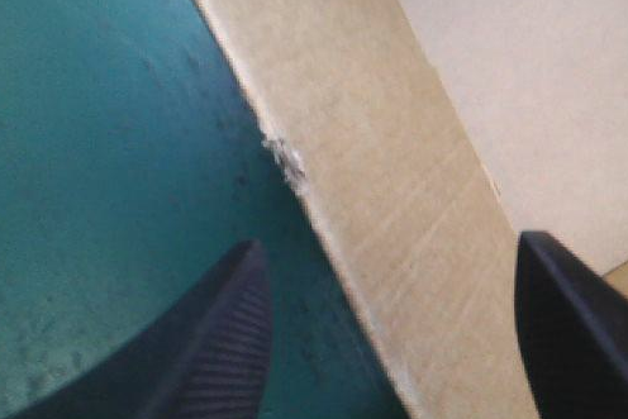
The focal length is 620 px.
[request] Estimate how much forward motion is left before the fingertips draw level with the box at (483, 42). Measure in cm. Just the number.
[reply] 16.7
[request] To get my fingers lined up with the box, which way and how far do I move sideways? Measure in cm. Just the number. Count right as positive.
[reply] 4.2
